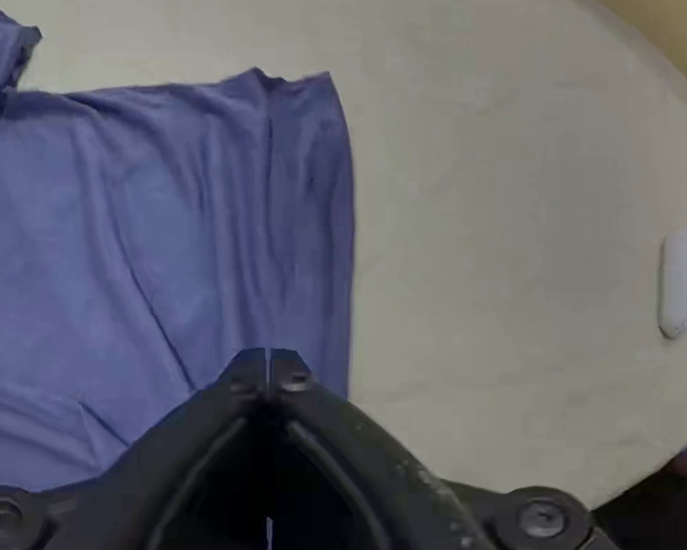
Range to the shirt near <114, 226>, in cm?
That's 23.8 centimeters.
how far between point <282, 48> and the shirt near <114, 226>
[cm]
Roughly 27.6 centimeters.
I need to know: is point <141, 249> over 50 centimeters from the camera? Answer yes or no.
No.
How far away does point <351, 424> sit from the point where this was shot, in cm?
Point <351, 424> sits about 8.1 centimeters away.
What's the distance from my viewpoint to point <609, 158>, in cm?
Roughly 37.7 centimeters from the viewpoint.
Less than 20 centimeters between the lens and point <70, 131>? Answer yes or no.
No.
